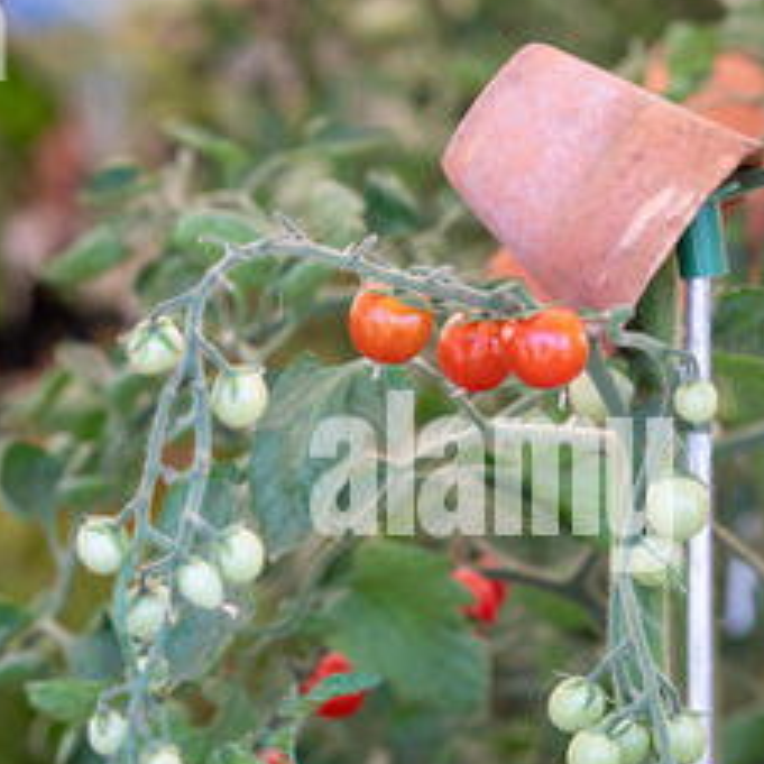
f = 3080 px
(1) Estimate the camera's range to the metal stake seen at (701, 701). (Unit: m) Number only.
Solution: 1.035
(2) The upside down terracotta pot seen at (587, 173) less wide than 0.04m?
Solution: No.
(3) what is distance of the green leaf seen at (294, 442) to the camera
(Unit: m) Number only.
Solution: 1.044
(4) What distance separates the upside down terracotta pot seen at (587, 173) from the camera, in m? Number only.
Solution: 1.008
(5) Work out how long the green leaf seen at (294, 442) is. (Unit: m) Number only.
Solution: 0.065
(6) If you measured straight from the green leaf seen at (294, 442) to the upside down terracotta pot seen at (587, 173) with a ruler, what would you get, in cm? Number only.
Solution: 13.6
